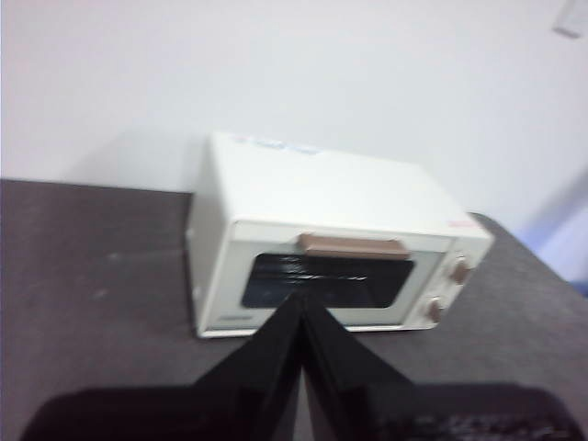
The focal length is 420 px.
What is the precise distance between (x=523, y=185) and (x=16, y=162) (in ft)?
3.831

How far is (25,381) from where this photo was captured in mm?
428

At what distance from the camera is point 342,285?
0.534 metres

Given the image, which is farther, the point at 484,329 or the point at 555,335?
the point at 555,335

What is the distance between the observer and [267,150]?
570mm

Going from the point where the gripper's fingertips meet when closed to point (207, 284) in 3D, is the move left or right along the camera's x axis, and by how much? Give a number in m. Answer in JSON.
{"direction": "left", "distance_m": 0.110}

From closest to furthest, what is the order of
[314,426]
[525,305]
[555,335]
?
[314,426]
[555,335]
[525,305]

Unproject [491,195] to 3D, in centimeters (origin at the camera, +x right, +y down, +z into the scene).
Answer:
(51.0, -6.9, 112.3)

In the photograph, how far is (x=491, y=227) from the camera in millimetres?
1103

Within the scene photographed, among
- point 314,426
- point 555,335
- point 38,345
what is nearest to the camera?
point 314,426

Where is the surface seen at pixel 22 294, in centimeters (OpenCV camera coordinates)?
(-34.1, 9.0, 51.4)

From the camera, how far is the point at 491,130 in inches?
38.41

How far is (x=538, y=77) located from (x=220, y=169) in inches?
31.32

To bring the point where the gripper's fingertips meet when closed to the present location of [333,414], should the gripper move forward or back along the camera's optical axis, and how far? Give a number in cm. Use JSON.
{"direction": "back", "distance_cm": 4.6}

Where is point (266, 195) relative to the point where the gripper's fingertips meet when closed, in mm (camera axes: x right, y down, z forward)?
(-39, -59, 346)

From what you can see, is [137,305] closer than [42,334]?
No

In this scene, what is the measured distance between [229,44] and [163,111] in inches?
6.09

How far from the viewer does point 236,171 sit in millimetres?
494

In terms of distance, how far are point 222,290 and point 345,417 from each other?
1.380ft

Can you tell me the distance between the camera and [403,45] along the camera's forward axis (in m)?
0.767

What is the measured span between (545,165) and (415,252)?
0.817 meters

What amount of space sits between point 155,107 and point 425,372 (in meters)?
0.590

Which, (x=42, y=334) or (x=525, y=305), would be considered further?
(x=525, y=305)

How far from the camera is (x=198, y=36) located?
25.44 inches

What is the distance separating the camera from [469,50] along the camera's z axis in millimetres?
820

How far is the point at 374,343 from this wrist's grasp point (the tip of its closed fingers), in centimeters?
52.7

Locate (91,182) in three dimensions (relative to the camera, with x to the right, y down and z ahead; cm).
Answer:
(-36.8, -6.8, 73.6)
